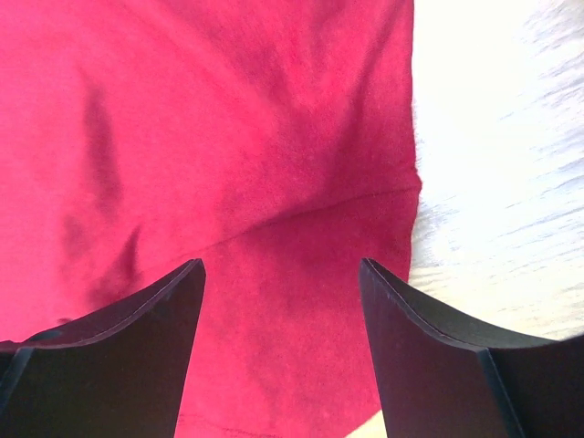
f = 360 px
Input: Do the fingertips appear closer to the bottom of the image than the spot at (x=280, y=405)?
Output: No
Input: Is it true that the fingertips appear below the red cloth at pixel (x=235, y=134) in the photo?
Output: Yes
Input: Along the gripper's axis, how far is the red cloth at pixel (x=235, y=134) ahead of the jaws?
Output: 5.5 centimeters
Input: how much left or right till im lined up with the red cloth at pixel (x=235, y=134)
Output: Left 2.0 centimeters
